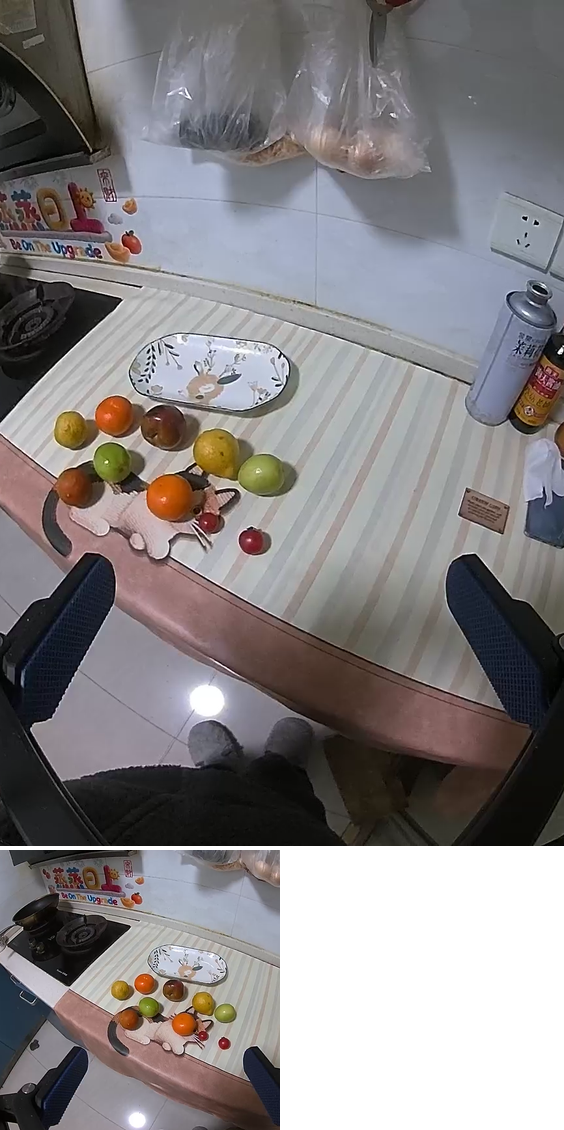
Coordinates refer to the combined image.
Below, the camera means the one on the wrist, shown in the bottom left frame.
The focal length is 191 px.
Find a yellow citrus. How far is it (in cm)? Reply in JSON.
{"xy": [202, 1002], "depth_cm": 52.8}
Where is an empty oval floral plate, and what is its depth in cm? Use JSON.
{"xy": [187, 965], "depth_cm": 67.7}
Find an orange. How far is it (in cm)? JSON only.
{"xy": [183, 1024], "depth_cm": 49.8}
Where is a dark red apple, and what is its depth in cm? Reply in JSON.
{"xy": [173, 990], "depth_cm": 55.6}
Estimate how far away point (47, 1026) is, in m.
1.392
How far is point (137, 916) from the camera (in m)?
0.859
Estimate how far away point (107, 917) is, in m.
0.909
